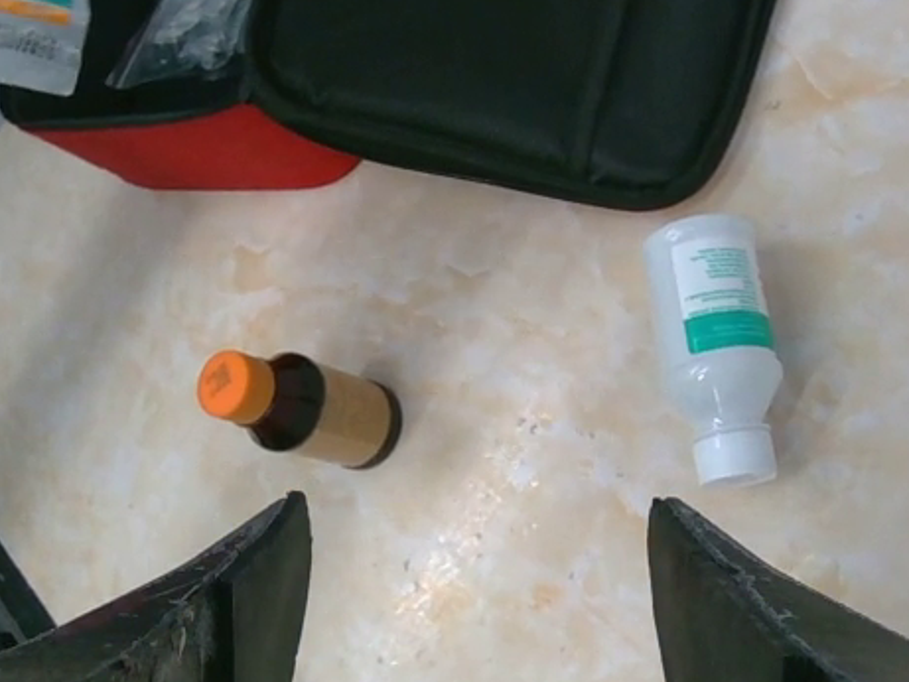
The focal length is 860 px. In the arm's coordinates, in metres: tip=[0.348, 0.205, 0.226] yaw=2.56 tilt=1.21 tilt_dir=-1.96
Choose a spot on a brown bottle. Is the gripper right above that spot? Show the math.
Brown bottle: pixel (318, 412)
Spot straight below the gripper: (731, 595)
Error right in the picture ≈ -0.157 m
Error up in the picture ≈ 0.077 m
Picture right, in the arm's axes = (cos(yaw), sin(yaw)) = (cos(2.56), sin(2.56)) = (-0.836, 0.549)
Picture up, in the arm's axes = (-sin(yaw), cos(yaw)) = (-0.549, -0.836)
Move = error right · picture right + error up · picture up = -0.157 · (-0.836, 0.549) + 0.077 · (-0.549, -0.836) = (0.089, -0.151) m
Target = tip + move = (0.348, 0.205) + (0.089, -0.151) = (0.437, 0.054) m
Distance to move = √(0.089² + (-0.151)²) = 0.175 m
Lined up (within 0.02 m)? 0.175 ≥ 0.02, so no
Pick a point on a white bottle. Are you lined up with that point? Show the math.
White bottle: pixel (724, 373)
Spot straight below the gripper: (731, 595)
Error right in the picture ≈ 0.013 m
Error up in the picture ≈ 0.075 m
Picture right, in the arm's axes = (cos(yaw), sin(yaw)) = (cos(2.56), sin(2.56)) = (-0.836, 0.549)
Picture up, in the arm's axes = (-sin(yaw), cos(yaw)) = (-0.549, -0.836)
Move = error right · picture right + error up · picture up = 0.013 · (-0.836, 0.549) + 0.075 · (-0.549, -0.836) = (-0.052, -0.056) m
Target = tip + move = (0.348, 0.205) + (-0.052, -0.056) = (0.296, 0.149) m
Distance to move = √((-0.052)² + (-0.056)²) = 0.076 m
Lined up (within 0.02 m)? 0.076 ≥ 0.02, so no
